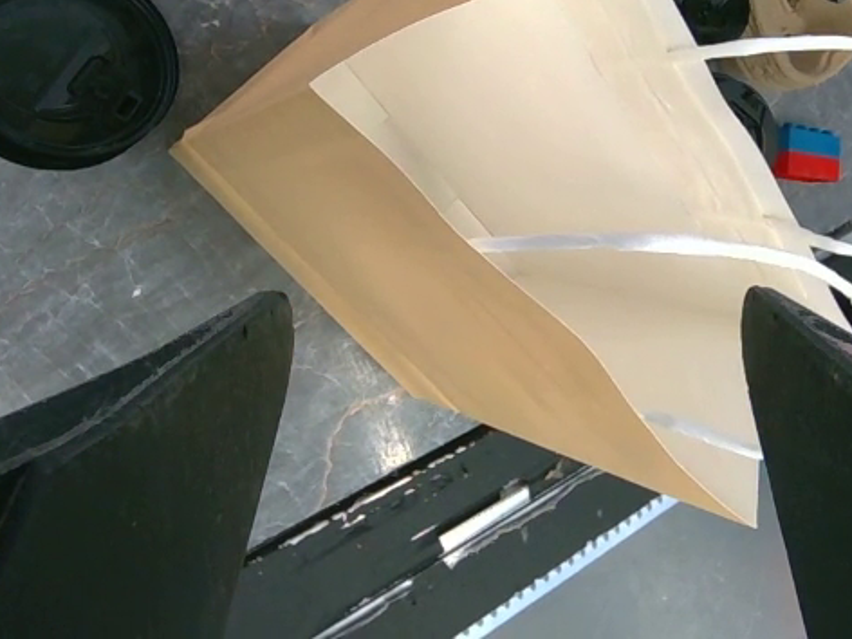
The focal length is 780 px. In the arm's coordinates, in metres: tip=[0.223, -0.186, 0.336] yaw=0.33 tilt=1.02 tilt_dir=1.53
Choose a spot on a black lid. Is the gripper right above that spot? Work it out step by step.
Black lid: at (56, 56)
Where the gripper would land: (217, 261)
Gap right in the image ≈ -0.079 m
Gap up in the image ≈ 0.096 m
Image right, in the arm's axes = (cos(yaw), sin(yaw)) = (cos(0.33), sin(0.33)) = (0.946, 0.324)
Image up, in the arm's axes = (-sin(yaw), cos(yaw)) = (-0.324, 0.946)
Move = gap right × image right + gap up × image up = -0.079 × (0.946, 0.324) + 0.096 × (-0.324, 0.946) = (-0.106, 0.065) m
Target = tip + move = (0.223, -0.186) + (-0.106, 0.065) = (0.117, -0.121) m
Length of the move = √((-0.106)² + 0.065²) = 0.124 m
Lined up (within 0.02 m)? 0.124 ≥ 0.02, so no
